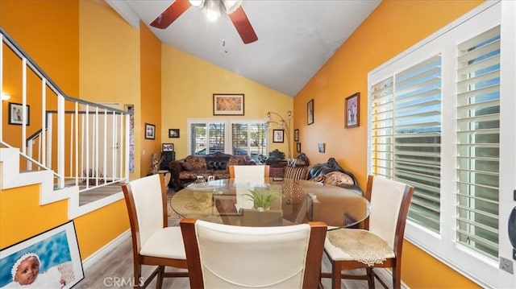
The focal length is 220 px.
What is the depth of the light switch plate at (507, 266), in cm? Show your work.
Edges: (500, 256), (513, 273)
Actual span ≈ 8.1 cm
Apparent span = √((513 - 500)² + (273 - 256)²) = 21 px
Depth = focal length × actual span / apparent span = 220 × 8.1 / 21 = 84.9 cm
